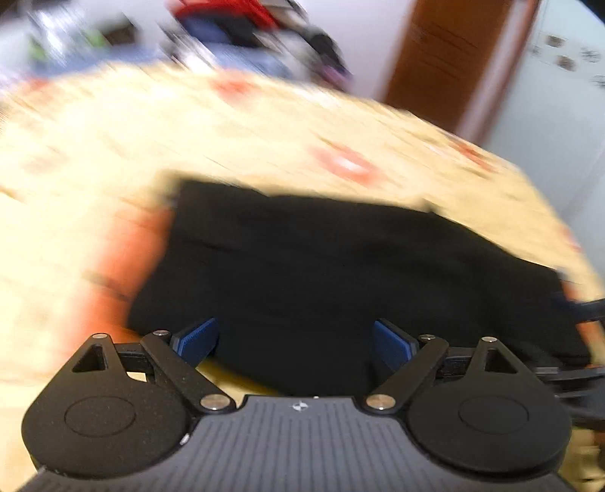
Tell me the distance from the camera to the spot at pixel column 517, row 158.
about 984 mm
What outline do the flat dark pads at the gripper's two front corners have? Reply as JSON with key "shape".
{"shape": "round"}
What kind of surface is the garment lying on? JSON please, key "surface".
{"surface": "bed with a patterned sheet"}
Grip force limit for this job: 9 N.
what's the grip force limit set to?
9 N
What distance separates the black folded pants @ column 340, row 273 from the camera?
about 224 mm
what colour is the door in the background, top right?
brown
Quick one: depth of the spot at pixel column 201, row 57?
about 654 mm
